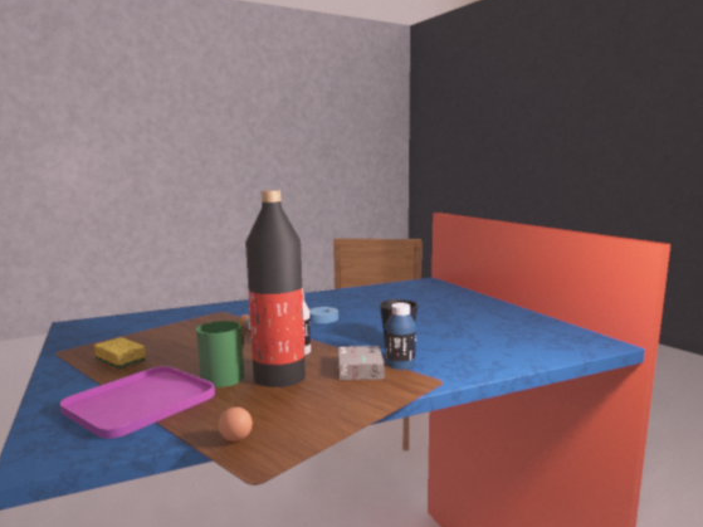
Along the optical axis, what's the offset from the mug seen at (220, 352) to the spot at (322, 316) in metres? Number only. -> 0.350
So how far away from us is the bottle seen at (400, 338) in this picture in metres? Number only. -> 0.894
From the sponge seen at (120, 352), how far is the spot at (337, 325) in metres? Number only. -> 0.455
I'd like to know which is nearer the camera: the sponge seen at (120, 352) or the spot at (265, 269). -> spot at (265, 269)
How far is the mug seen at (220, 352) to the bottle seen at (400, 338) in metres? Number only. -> 0.301
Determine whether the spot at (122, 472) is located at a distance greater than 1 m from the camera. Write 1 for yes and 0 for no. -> 0
